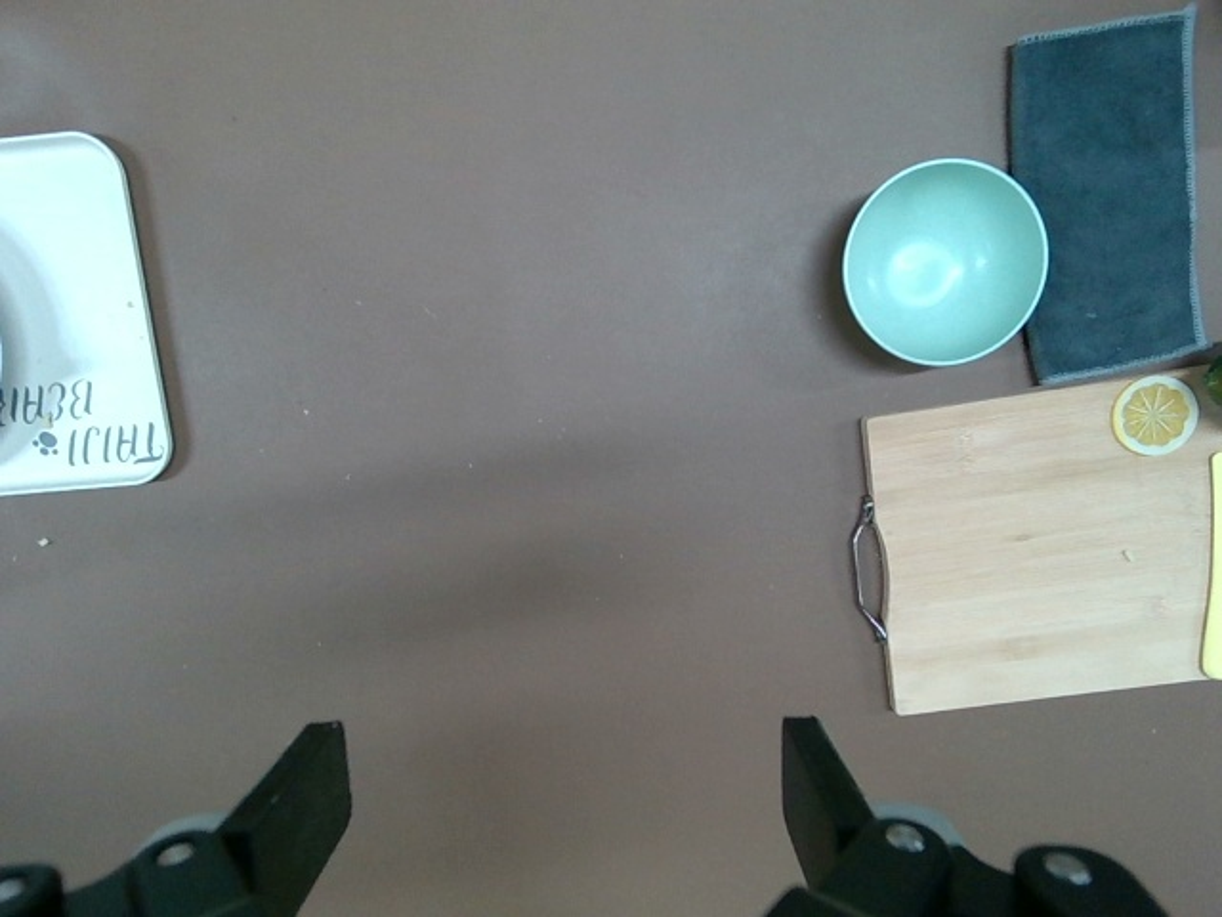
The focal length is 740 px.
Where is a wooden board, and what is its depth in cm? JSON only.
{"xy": [1051, 549], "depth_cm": 54.7}
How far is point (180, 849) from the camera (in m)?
0.10
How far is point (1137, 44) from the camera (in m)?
0.50
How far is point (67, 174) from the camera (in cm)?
54.9
